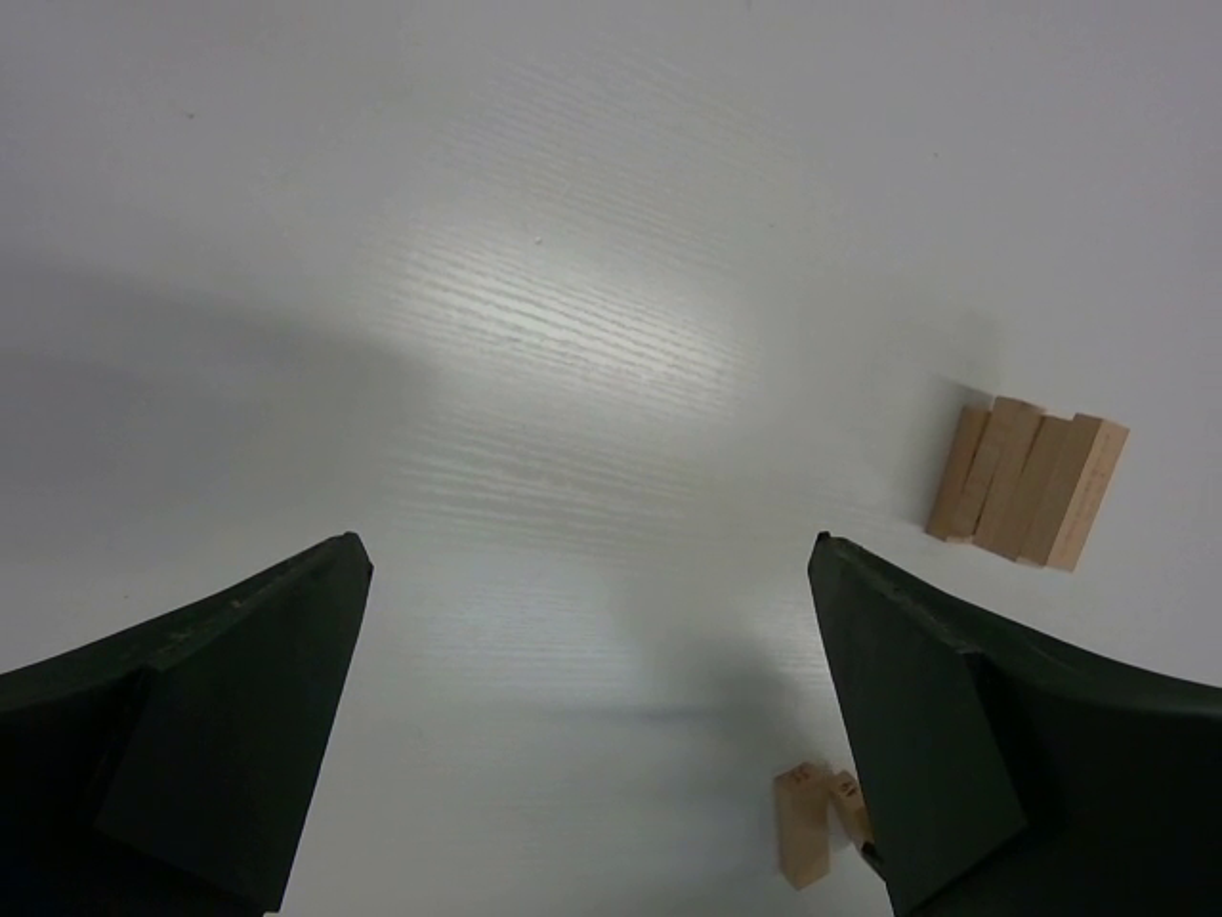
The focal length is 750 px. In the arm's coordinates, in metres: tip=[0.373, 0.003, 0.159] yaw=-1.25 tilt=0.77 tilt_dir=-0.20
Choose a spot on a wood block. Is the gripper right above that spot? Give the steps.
Wood block: at (799, 791)
Going straight down, the gripper lands at: (428, 430)
Offset right in the image ≈ 0.188 m
Offset up in the image ≈ -0.221 m
Image right, in the arm's axes = (cos(yaw), sin(yaw)) = (cos(-1.25), sin(-1.25)) = (0.315, -0.949)
Image up, in the arm's axes = (-sin(yaw), cos(yaw)) = (0.949, 0.315)
Move = offset right * image right + offset up * image up = 0.188 * (0.315, -0.949) + (-0.221) * (0.949, 0.315) = (-0.151, -0.248) m
New position = tip + move = (0.373, 0.003) + (-0.151, -0.248) = (0.222, -0.245) m
Distance to move = sqrt((-0.151)^2 + (-0.248)^2) = 0.290 m
Lined up (within 0.02 m)? 0.290 >= 0.02, so no
